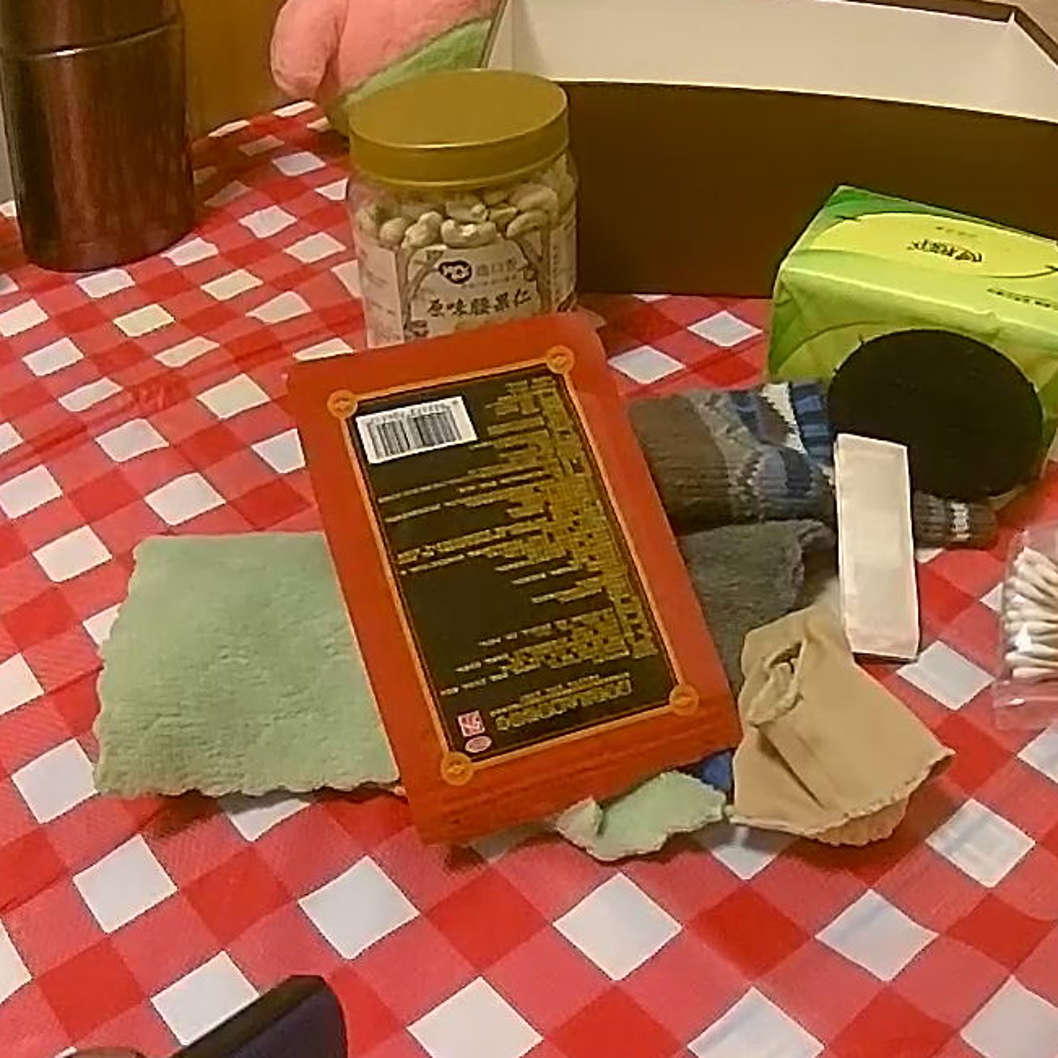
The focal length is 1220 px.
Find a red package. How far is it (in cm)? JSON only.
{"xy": [517, 597], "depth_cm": 37.0}
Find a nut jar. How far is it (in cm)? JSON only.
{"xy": [463, 177], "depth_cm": 44.0}
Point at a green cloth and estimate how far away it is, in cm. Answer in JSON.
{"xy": [229, 685], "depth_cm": 35.8}
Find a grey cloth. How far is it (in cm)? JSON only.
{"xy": [753, 574], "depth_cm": 43.7}
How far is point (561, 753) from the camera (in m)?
0.363
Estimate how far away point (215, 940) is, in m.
0.334
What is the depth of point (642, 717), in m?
0.375
